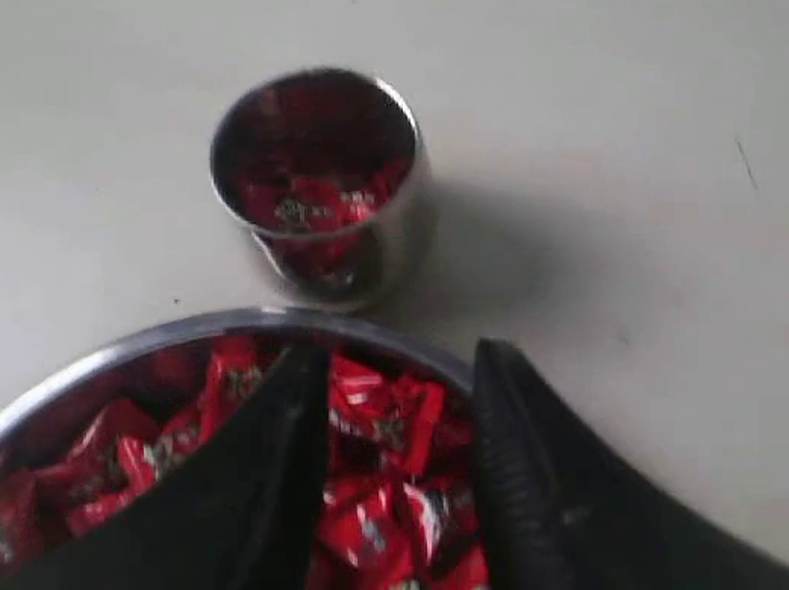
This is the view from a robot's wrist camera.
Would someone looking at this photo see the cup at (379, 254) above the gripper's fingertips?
yes

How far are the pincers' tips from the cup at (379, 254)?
roughly 12.1 cm

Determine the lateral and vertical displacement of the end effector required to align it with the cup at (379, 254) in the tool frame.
left: 0.6 cm, down: 3.0 cm

